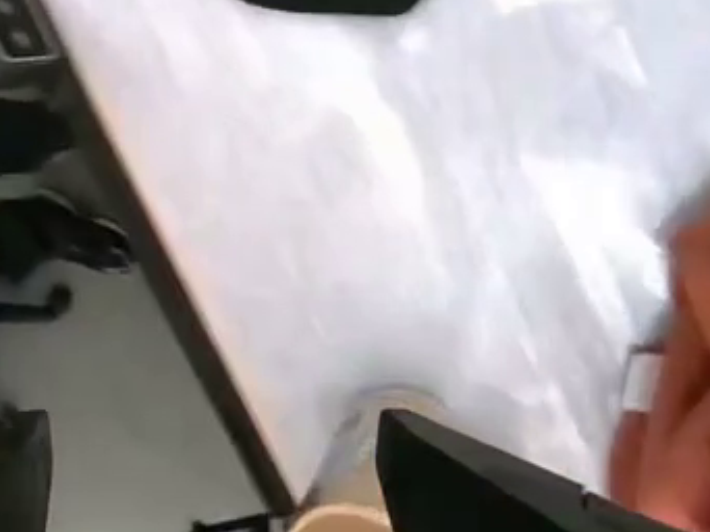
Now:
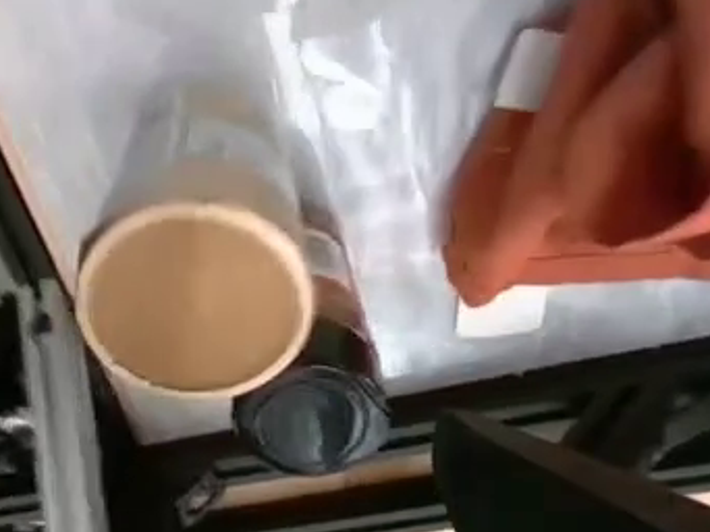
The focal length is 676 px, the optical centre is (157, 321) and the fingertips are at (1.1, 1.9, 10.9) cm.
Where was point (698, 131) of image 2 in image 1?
out of view
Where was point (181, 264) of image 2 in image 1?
out of view
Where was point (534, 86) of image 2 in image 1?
[648, 393]
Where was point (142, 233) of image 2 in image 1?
[323, 520]
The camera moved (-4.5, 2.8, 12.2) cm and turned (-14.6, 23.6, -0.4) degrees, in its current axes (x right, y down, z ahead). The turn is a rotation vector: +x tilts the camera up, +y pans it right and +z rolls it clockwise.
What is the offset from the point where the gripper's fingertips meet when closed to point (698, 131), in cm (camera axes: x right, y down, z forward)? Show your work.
Match in image 1: out of view, so can't triangulate
Depth ≈ 17.8 cm
Right of the camera ≈ 14.4 cm
Down from the camera ≈ -5.0 cm
From the fingertips = (right, down, depth) - fingertips = (14.4, -5.0, 17.8) - (1.1, 1.9, 10.9) = (13.3, -6.9, 6.9) cm
Would the fingertips close on that exact spot? no
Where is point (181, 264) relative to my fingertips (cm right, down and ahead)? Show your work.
Match in image 1: out of view, so can't triangulate
Depth ≈ 16.1 cm
Right of the camera = (x - centre x) × depth / focal length = (181 - 157) × 16.1 / 676 = 0.6 cm
Down from the camera = (y - centre y) × depth / focal length = (264 - 321) × 16.1 / 676 = -1.4 cm
From the fingertips = (right, down, depth) - fingertips = (0.6, -1.4, 16.1) - (1.1, 1.9, 10.9) = (-0.5, -3.3, 5.2) cm
Would the fingertips close on that exact spot? no
